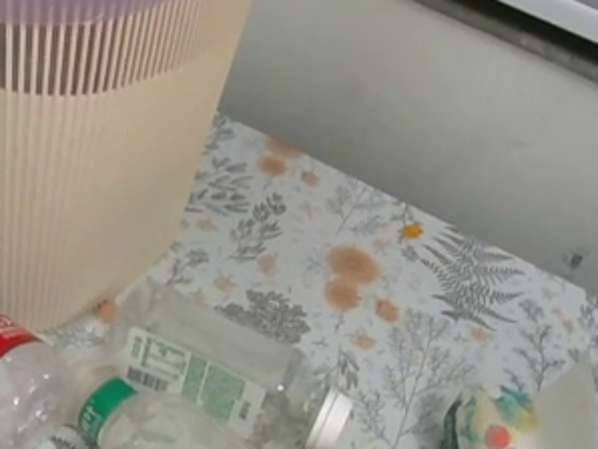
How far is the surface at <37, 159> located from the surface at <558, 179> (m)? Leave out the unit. 0.586
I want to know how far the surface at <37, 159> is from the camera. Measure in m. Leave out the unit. 0.440
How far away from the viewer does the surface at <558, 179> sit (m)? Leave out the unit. 0.842
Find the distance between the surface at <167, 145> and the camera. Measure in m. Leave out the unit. 0.525
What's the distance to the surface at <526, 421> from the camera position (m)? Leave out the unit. 0.509
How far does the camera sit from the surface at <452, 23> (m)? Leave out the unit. 0.804
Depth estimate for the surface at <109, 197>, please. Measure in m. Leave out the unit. 0.499
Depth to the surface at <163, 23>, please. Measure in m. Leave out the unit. 0.434
